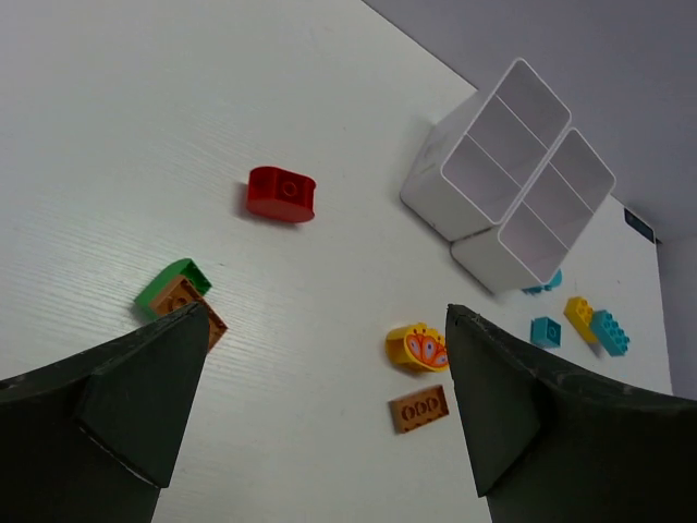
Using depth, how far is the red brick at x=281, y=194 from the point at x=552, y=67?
455 millimetres.
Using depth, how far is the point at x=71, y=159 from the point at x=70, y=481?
318 millimetres.
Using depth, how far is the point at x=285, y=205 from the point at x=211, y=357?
141 millimetres.
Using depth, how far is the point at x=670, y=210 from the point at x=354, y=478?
793 millimetres.
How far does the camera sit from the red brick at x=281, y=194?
368 millimetres.
